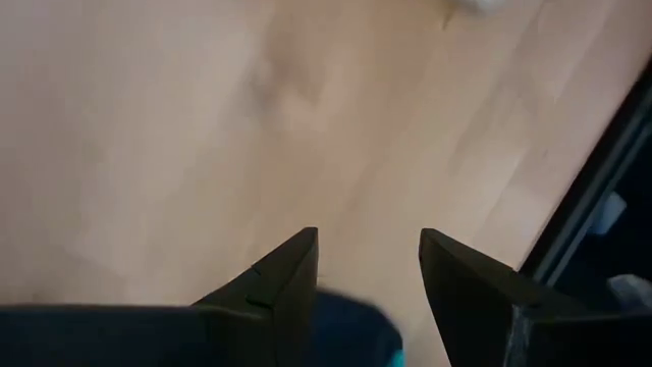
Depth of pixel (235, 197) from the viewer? Maybe 21.1 cm.
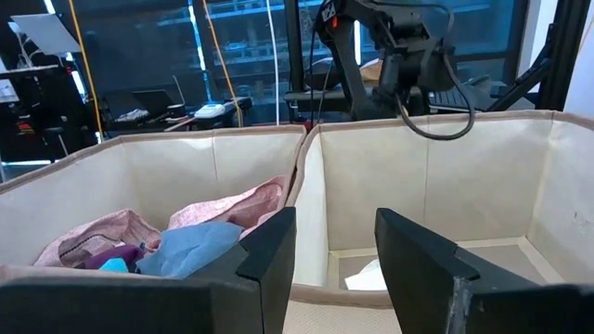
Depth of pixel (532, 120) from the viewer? Maybe 36.4 cm.
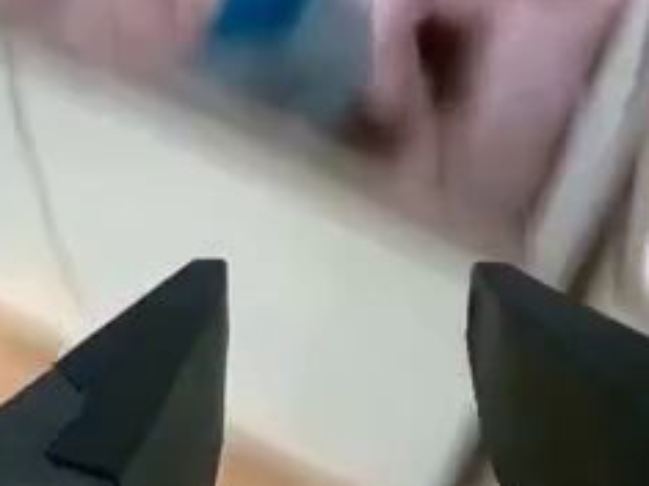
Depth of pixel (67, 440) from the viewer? Maybe 6.4 cm.
